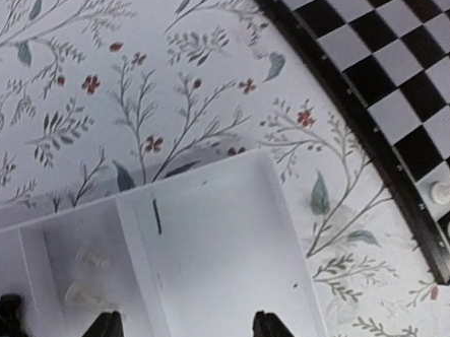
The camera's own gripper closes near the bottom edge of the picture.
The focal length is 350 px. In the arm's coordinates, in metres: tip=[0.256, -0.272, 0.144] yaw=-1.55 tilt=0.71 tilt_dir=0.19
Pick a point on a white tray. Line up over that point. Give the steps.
White tray: at (190, 284)
Going straight down, the gripper lands at: (217, 279)
Gap right in the image ≈ -0.019 m
Gap up in the image ≈ -0.004 m
Image right, in the arm's axes = (cos(yaw), sin(yaw)) = (cos(-1.55), sin(-1.55)) = (0.021, -1.000)
Image up, in the arm's axes = (-sin(yaw), cos(yaw)) = (1.000, 0.021)
Move = gap right × image right + gap up × image up = -0.019 × (0.021, -1.000) + (-0.004) × (1.000, 0.021) = (-0.004, 0.019) m
New position = tip + move = (0.256, -0.272) + (-0.004, 0.019) = (0.252, -0.253) m
Distance to move = √((-0.004)² + 0.019²) = 0.019 m
Lined up before the move (within 0.02 m)? 0.019 < 0.02, so yes
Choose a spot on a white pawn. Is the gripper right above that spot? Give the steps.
White pawn: at (443, 192)
Going straight down, the gripper lands at: (217, 279)
Gap right in the image ≈ 0.158 m
Gap up in the image ≈ 0.048 m
Image right, in the arm's axes = (cos(yaw), sin(yaw)) = (cos(-1.55), sin(-1.55)) = (0.021, -1.000)
Image up, in the arm's axes = (-sin(yaw), cos(yaw)) = (1.000, 0.021)
Move = gap right × image right + gap up × image up = 0.158 × (0.021, -1.000) + 0.048 × (1.000, 0.021) = (0.051, -0.157) m
New position = tip + move = (0.256, -0.272) + (0.051, -0.157) = (0.307, -0.429) m
Distance to move = √(0.051² + (-0.157)²) = 0.165 m
Lined up (within 0.02 m)? 0.165 ≥ 0.02, so no
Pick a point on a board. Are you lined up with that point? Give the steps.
Board: at (397, 14)
Going straight down, the gripper lands at: (217, 279)
Gap right in the image ≈ 0.157 m
Gap up in the image ≈ 0.195 m
Image right, in the arm's axes = (cos(yaw), sin(yaw)) = (cos(-1.55), sin(-1.55)) = (0.021, -1.000)
Image up, in the arm's axes = (-sin(yaw), cos(yaw)) = (1.000, 0.021)
Move = gap right × image right + gap up × image up = 0.157 × (0.021, -1.000) + 0.195 × (1.000, 0.021) = (0.198, -0.153) m
New position = tip + move = (0.256, -0.272) + (0.198, -0.153) = (0.454, -0.425) m
Distance to move = √(0.198² + (-0.153)²) = 0.250 m
Lined up (within 0.02 m)? 0.250 ≥ 0.02, so no
